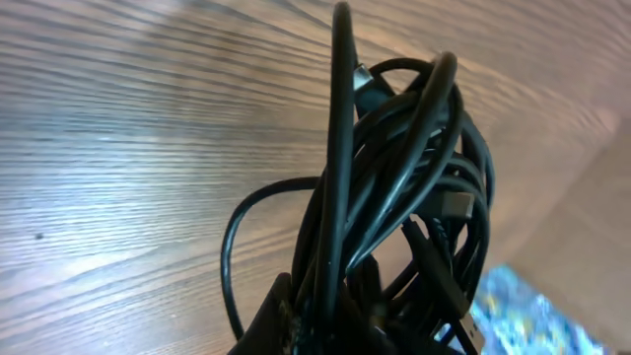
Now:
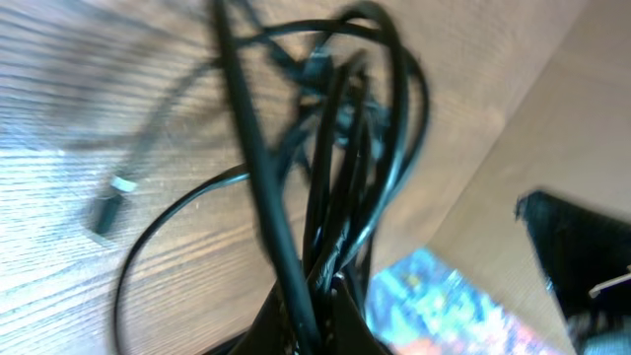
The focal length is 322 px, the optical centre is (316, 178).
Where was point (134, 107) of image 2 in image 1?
[222, 104]
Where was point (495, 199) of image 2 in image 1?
[599, 217]
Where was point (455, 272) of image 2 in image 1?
[544, 298]
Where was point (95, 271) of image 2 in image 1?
[179, 260]
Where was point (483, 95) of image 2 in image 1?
[591, 94]
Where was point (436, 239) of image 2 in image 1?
[520, 257]
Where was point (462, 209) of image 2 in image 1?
[555, 226]
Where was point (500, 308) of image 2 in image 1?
[599, 347]
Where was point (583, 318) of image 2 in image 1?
moved
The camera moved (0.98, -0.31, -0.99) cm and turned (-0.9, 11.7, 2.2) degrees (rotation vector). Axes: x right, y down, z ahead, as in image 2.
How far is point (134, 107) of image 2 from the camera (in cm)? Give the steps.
Match in image 1: (222, 104)
Lens distortion: small
Corrected for the turn = (222, 104) rotated by (0.9, -11.7, -2.2) degrees = (141, 97)
Shift in y = 97 − 107 = -10 px
Pixels from centre = 97 − 178 = -81 px
Depth = (focal length × move down − pixels from centre × move ahead) ÷ shift = (322 × (-0.31) − (-81) × (-0.99)) ÷ (-10) = (-99.82 − 80.19) ÷ (-10) = -180.01 ÷ (-10) = 18.0 cm
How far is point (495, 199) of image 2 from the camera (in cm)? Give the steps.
Match in image 1: (599, 217)
Lens distortion: small
Corrected for the turn = (599, 217) rotated by (0.9, -11.7, -2.2) degrees = (500, 199)
Shift in x = 500 − 495 = 5 px, too small to triangulate
Estimated depth ≈ 84.7 cm
